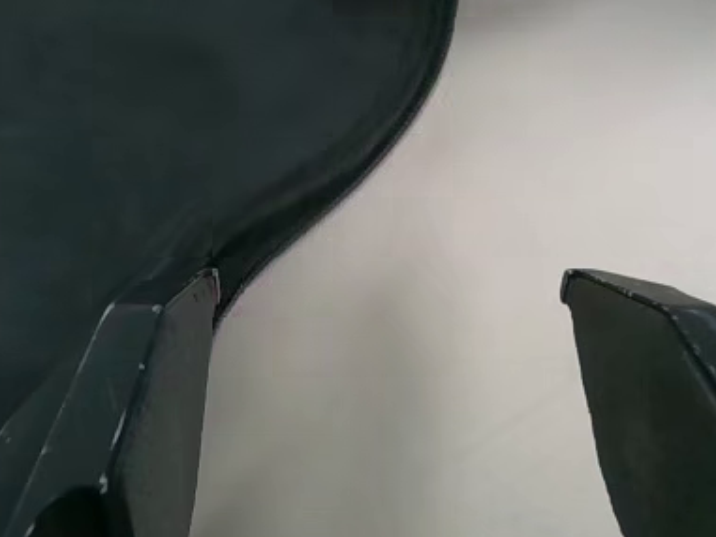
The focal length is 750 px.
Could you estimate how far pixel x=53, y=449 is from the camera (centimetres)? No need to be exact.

Its depth is about 6 centimetres.

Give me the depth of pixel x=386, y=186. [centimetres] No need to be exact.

Approximately 21 centimetres.

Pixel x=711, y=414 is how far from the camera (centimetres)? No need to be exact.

Roughly 7 centimetres.

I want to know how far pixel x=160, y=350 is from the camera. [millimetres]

That's 72 millimetres.

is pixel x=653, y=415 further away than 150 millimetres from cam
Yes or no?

No

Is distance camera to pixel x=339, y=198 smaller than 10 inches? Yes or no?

Yes

